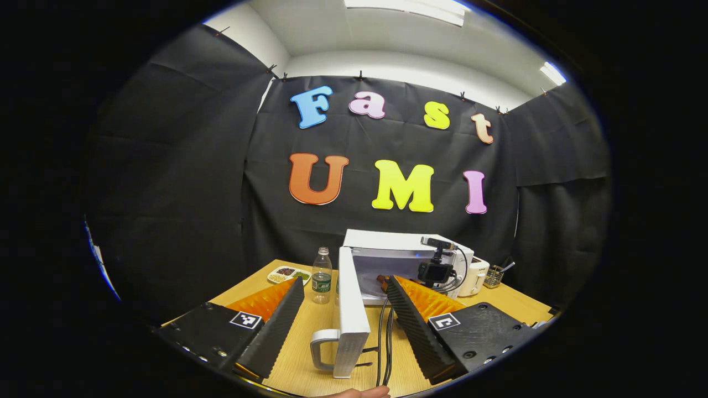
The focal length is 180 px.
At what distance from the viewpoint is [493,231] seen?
0.82 metres

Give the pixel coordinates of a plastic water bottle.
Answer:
[321,276]

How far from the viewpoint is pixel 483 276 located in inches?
17.59

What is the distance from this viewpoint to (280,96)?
2.819ft

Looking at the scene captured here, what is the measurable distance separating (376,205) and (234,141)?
0.79 meters

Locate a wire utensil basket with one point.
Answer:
[495,274]

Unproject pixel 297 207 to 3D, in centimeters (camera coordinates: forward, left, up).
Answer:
(83.9, 26.5, -3.0)

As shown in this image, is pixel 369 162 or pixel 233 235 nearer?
pixel 233 235

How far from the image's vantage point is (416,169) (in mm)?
890

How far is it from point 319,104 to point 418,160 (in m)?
0.69

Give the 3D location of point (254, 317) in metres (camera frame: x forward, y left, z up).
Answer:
(0.065, 0.053, -0.071)

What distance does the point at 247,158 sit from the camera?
0.80 metres

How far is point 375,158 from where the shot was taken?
897 mm

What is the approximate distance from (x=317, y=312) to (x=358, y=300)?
0.32 metres

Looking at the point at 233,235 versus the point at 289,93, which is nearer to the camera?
the point at 233,235

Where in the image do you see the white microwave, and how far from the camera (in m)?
(407, 243), 0.509 m

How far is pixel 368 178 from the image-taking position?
2.894 feet

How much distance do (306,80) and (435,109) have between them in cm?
88.7

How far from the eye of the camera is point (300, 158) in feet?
2.82
